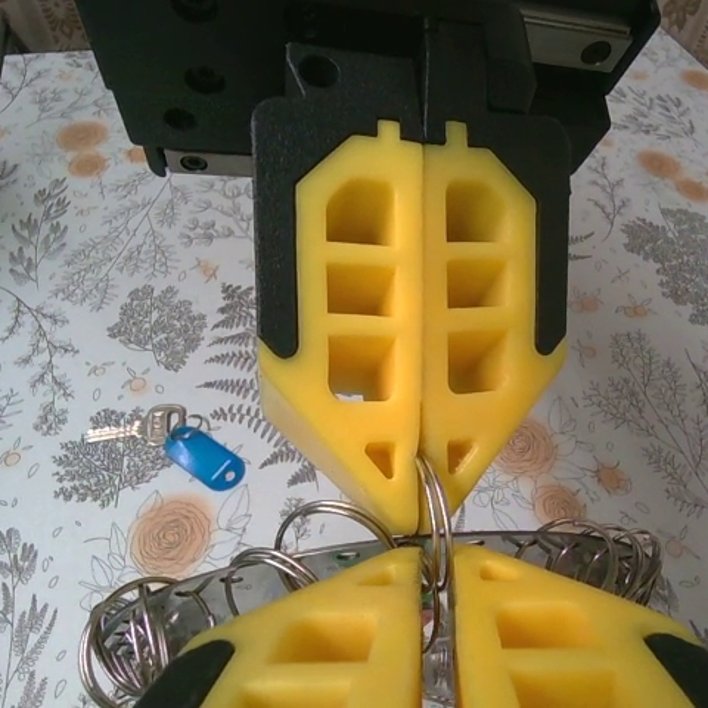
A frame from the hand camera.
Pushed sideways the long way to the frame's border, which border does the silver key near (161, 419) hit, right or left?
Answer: right
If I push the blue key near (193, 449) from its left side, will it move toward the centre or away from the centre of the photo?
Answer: toward the centre
